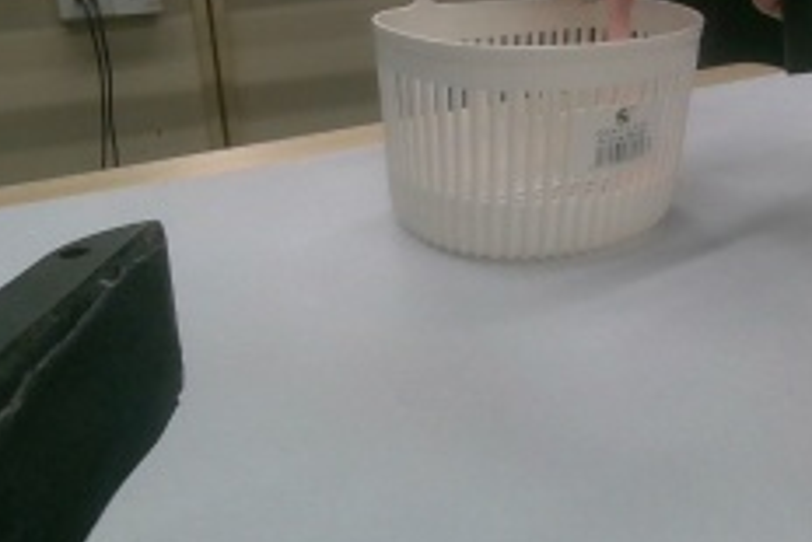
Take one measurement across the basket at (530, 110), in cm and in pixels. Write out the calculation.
Actual span ≈ 13.9 cm
Edges: (380, 54), (684, 105)
Apparent span = sqrt((684 - 380)^2 + (105 - 54)^2) = 308 px
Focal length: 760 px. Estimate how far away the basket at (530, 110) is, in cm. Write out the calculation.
Distance = focal length * actual span / apparent span = 760 * 13.9 / 308 = 34.3 cm
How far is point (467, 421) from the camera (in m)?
0.250
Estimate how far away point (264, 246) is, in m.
0.367
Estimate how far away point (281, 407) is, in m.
0.256
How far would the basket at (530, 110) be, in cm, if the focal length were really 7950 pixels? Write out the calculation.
Distance = focal length * actual span / apparent span = 7950 * 13.9 / 308 = 358.8 cm
